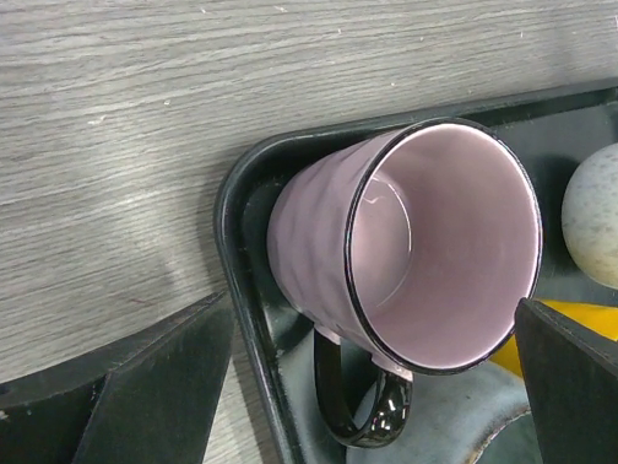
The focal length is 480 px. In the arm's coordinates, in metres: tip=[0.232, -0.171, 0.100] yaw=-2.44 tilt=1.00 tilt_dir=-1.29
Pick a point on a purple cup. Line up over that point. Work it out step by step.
Purple cup: pixel (442, 242)
Spot straight below the gripper: (312, 292)
Gap right in the picture ≈ 0.070 m
Gap up in the picture ≈ 0.021 m
Picture right, in the arm's axes = (cos(yaw), sin(yaw)) = (cos(-2.44), sin(-2.44)) = (-0.764, -0.645)
Picture up, in the arm's axes = (-sin(yaw), cos(yaw)) = (0.645, -0.764)
Move = gap right * picture right + gap up * picture up = 0.070 * (-0.764, -0.645) + 0.021 * (0.645, -0.764) = (-0.040, -0.061) m
Target = tip + move = (0.232, -0.171) + (-0.040, -0.061) = (0.192, -0.232) m
Distance to move = sqrt((-0.040)^2 + (-0.061)^2) = 0.073 m
Already lined up (within 0.02 m)? 0.073 >= 0.02, so no
